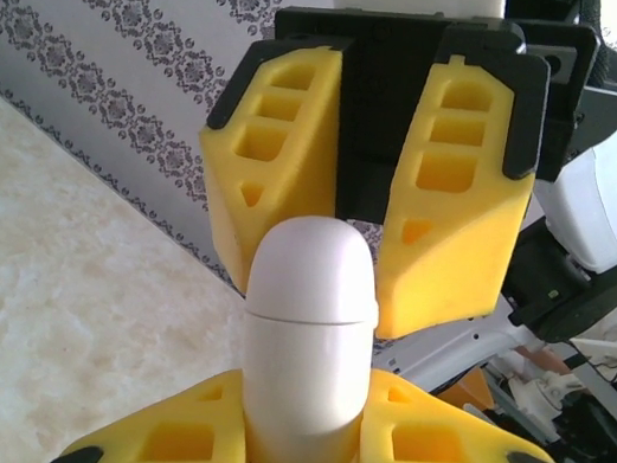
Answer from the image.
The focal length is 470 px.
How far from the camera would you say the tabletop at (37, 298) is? Approx. 48.7 cm
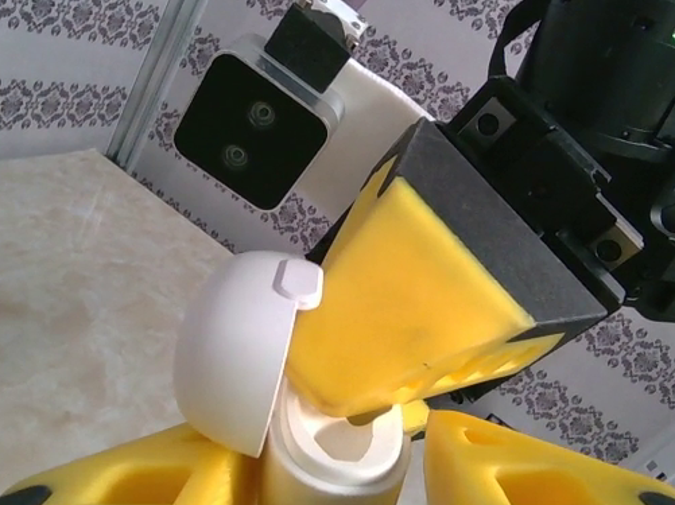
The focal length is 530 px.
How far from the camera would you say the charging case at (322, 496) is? Approx. 7.2 cm
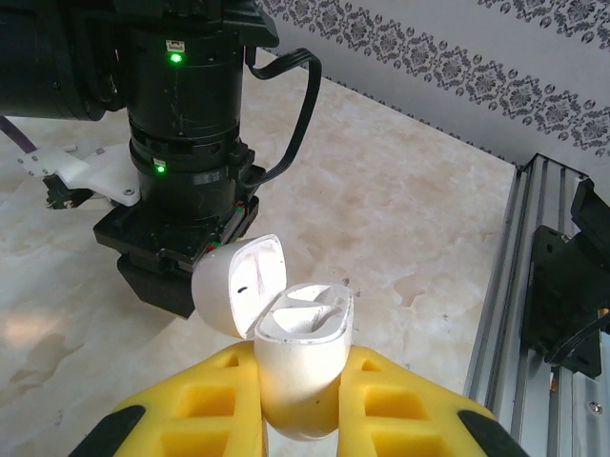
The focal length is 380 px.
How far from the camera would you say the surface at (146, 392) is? Approx. 6.6 cm
